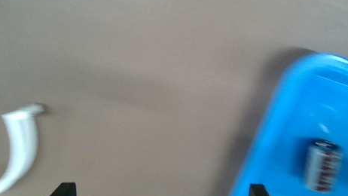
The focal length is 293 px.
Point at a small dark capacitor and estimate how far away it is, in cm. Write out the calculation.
Location: (322, 165)
Edge pixels: (318, 191), (326, 141)
Size in the image = √((326 - 318)² + (191 - 141)²) = 51 px
Physical size ≈ 5.1 cm
Depth = focal length × physical size / size in the image = 293 × 5.1 / 51 = 29.3 cm
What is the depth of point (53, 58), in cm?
31.4
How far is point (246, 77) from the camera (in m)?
0.30
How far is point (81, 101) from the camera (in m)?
0.32
